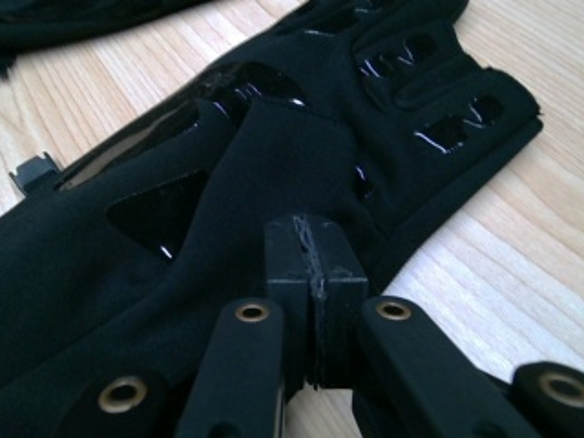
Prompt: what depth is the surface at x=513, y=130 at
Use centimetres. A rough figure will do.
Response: 14

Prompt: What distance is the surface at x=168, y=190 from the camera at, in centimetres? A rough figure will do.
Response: 9

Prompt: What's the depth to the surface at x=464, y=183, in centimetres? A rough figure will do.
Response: 13

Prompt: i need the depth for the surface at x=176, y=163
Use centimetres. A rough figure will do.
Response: 9

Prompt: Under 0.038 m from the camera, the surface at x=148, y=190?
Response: Nope

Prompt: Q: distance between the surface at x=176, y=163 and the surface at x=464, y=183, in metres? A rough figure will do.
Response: 0.09

